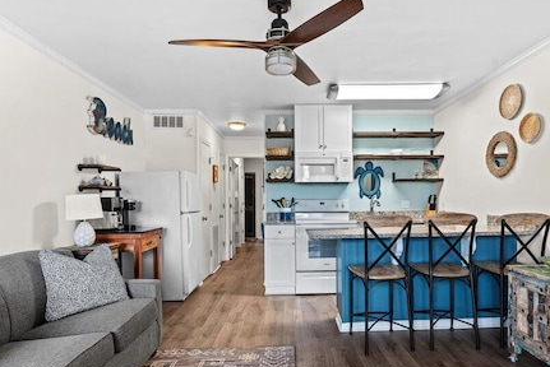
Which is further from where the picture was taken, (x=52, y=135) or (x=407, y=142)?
(x=407, y=142)

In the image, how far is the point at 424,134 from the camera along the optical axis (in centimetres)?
540

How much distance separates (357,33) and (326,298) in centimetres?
303

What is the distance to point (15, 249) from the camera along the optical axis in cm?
309

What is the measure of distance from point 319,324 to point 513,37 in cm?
305

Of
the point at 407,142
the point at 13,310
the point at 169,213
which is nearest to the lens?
the point at 13,310

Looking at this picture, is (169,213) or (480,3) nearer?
(480,3)

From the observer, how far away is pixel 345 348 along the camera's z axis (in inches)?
120

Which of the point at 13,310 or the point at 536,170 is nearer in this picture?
the point at 13,310

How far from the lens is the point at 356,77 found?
4.20m

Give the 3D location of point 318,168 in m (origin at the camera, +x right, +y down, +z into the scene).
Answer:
(0.62, -0.19, 5.37)

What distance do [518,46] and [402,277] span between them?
225 cm

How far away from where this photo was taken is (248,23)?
2.93 meters

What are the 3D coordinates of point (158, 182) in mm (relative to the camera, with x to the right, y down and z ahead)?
(-1352, 6, 4703)

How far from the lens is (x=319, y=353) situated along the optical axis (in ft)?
9.74

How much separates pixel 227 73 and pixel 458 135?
299cm

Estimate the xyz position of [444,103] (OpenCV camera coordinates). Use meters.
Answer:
(2.36, -1.10, 5.25)

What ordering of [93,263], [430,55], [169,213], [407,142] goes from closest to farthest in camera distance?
[93,263]
[430,55]
[169,213]
[407,142]

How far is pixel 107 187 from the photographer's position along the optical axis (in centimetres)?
419

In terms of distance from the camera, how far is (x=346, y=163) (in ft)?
17.5

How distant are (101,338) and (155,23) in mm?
2176

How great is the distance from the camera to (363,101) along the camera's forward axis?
16.7 feet

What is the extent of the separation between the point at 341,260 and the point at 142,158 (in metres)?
3.45
